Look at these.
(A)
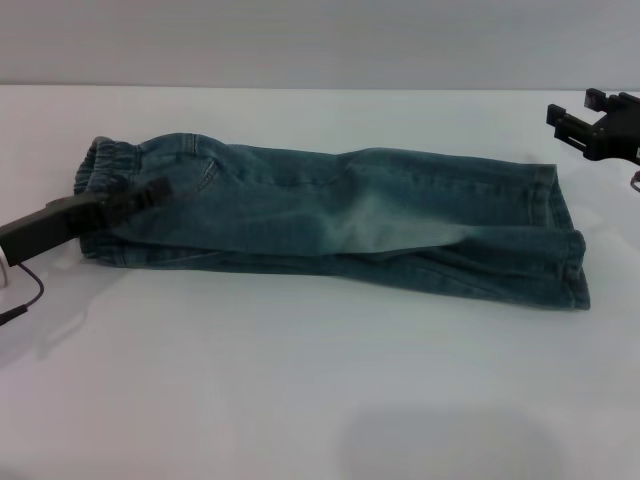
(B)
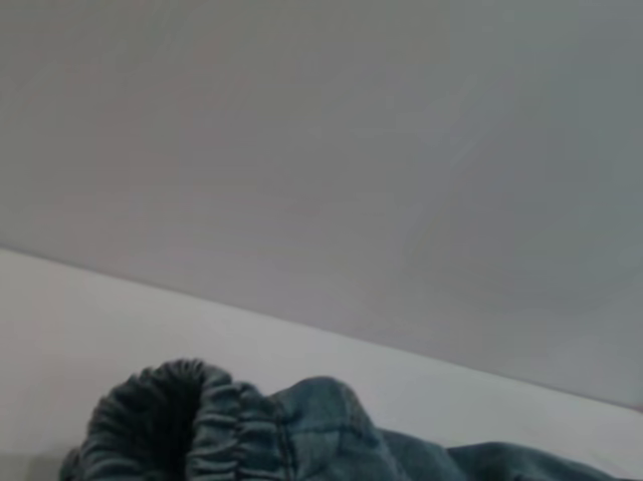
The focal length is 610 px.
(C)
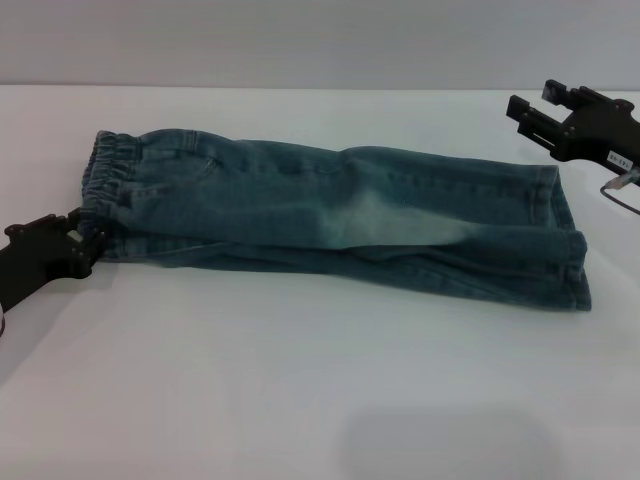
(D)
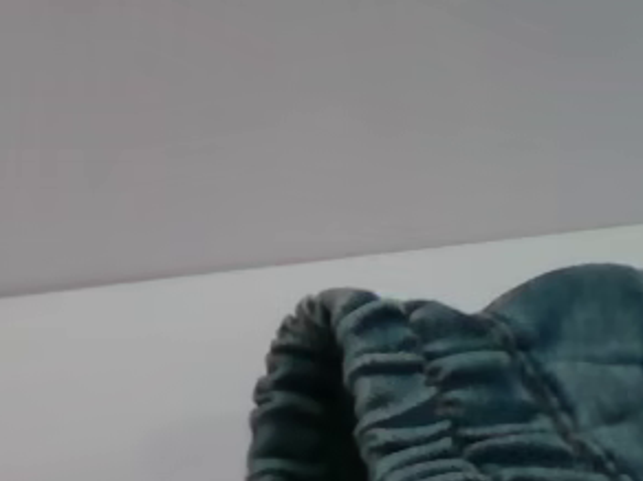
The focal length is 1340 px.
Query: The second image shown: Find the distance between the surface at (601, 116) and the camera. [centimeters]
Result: It's roughly 51.6 centimeters from the lens.
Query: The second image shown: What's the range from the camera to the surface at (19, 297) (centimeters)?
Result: Roughly 35.9 centimeters.
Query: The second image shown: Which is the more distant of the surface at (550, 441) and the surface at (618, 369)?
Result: The surface at (618, 369), by depth.
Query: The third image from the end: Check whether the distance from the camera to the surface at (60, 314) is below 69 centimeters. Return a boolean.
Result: true
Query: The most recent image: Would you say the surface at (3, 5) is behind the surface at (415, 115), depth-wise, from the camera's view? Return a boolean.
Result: false
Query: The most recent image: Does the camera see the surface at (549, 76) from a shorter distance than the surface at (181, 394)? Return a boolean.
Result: false
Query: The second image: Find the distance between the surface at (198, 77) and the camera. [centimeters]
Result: 39.2 centimeters, roughly.
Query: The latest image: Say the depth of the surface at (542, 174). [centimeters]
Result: The camera is 52.5 centimeters from the surface at (542, 174).
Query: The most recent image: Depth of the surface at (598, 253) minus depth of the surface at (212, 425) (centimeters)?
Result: My estimate is 11.7 centimeters.
